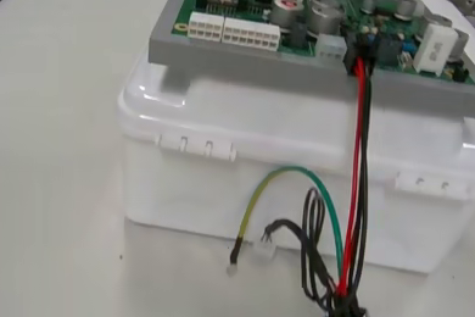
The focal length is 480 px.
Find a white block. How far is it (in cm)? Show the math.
Location: (435, 46)
Opposite edges: (426, 70), (445, 27)
Size in the image = √((445 − 426)² + (70 − 27)²) = 47 px
True size ≈ 2.4 cm
Depth = focal length × true size / size in the image = 480 × 2.4 / 47 = 24.5 cm
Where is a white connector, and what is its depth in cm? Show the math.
Location: (233, 31)
Opposite edges: (223, 29), (279, 39)
Size in the image = √((279 − 223)² + (39 − 29)²) = 57 px
True size ≈ 3.2 cm
Depth = focal length × true size / size in the image = 480 × 3.2 / 57 = 26.9 cm
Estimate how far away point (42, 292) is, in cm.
29.4
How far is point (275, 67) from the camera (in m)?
0.260
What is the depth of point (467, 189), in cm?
28.3
